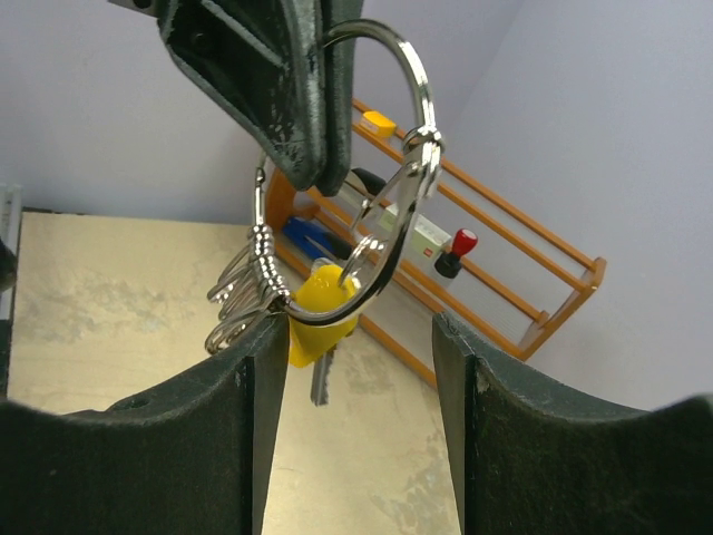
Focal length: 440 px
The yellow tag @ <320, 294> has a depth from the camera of 13.1 centimeters.
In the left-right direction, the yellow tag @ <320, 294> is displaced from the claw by 1.2 centimeters left.
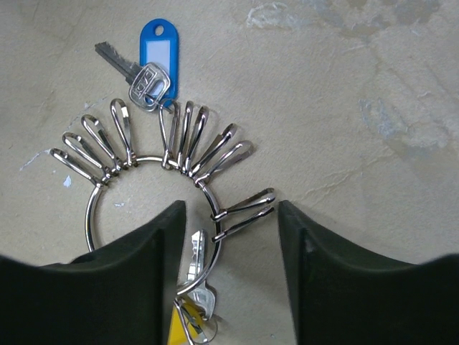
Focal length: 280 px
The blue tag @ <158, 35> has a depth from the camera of 15.5 centimeters.
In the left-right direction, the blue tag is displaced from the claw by 4.1 centimeters left.
